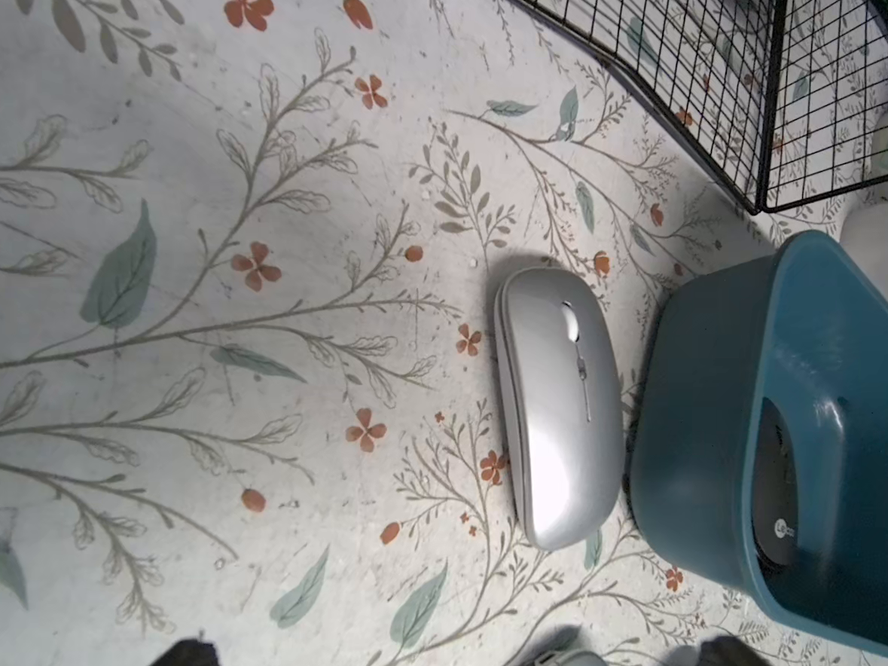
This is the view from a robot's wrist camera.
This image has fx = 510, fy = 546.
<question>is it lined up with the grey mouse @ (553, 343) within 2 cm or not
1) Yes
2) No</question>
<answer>2) No</answer>
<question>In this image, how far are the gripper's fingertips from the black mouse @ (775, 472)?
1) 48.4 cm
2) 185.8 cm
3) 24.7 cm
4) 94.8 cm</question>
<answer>3) 24.7 cm</answer>
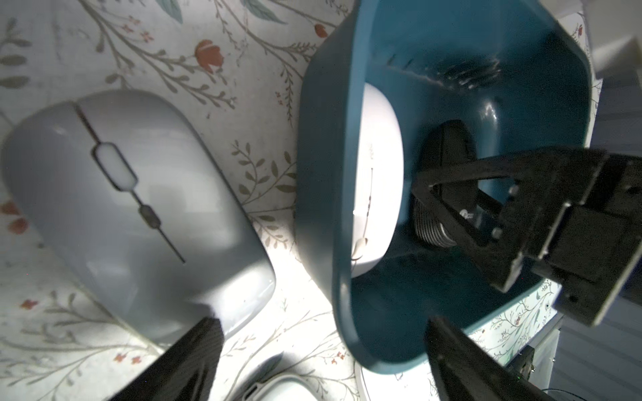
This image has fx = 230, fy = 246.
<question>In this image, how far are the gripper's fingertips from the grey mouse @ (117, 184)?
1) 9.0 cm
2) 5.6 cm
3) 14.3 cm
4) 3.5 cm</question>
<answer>1) 9.0 cm</answer>
